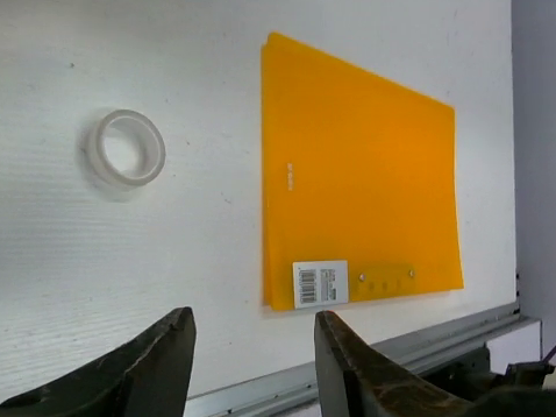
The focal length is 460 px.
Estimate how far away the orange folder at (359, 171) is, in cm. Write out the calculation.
True size ≈ 24.2 cm
Edge pixels: (355, 67), (364, 300)
Apparent size = √((364 − 355)² + (300 − 67)²) = 233 px
Distance from the camera = focal length × true size ÷ apparent size = 460 × 24.2 ÷ 233 = 47.8 cm
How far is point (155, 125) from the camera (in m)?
0.32
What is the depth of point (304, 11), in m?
0.43
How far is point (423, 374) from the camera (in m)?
0.57
